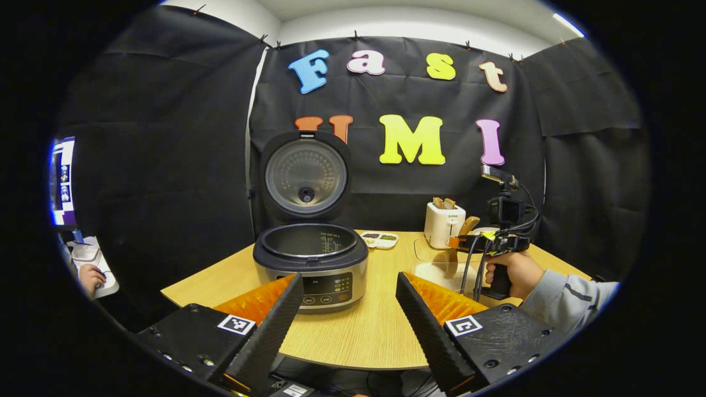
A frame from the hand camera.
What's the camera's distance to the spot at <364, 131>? 92.5cm
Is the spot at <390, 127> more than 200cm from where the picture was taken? No
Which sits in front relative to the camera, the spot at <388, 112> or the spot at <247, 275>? The spot at <247, 275>
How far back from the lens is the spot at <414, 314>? 10.1cm
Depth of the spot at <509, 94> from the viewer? 74.8cm
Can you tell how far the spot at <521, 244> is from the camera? 23.2cm
